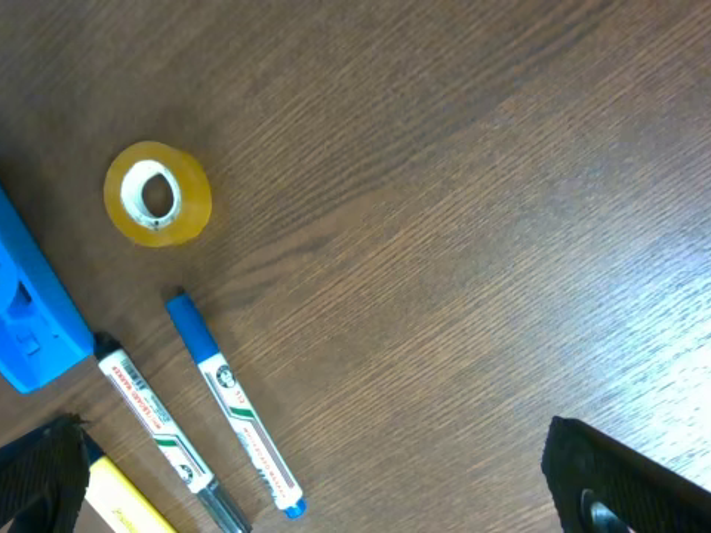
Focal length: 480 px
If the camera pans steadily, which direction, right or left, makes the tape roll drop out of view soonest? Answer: right
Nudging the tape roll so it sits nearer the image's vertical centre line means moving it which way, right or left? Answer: right
